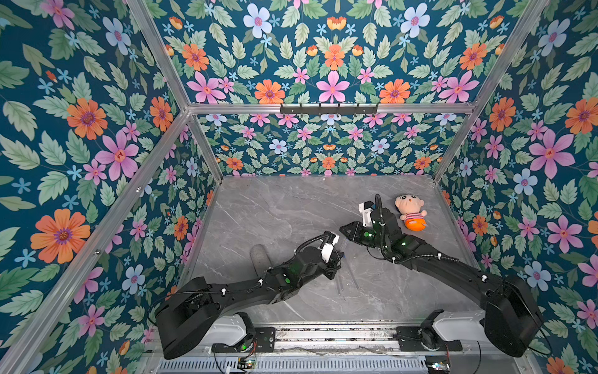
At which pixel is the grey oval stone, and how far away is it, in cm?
(259, 257), 91.0 cm
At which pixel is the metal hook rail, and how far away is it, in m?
(284, 111), 0.937 m
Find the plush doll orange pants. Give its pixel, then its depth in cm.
(414, 224), 97.5 cm
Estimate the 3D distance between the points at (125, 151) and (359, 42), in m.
0.82
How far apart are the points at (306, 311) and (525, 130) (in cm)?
95.6
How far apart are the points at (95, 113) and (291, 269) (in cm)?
65.4
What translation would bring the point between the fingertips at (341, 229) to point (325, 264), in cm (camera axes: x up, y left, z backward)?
-9.2, 6.3, 11.8
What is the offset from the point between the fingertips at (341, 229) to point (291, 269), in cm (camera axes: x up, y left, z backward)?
-8.8, 15.8, 18.1
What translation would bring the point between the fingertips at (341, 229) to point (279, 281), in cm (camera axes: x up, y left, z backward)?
-10.9, 18.6, 21.8
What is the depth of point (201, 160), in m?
1.11
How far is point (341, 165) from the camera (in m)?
1.22
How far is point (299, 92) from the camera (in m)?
0.91
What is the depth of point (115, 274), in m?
0.65
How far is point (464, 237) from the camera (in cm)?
105.4
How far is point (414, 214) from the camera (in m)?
1.00
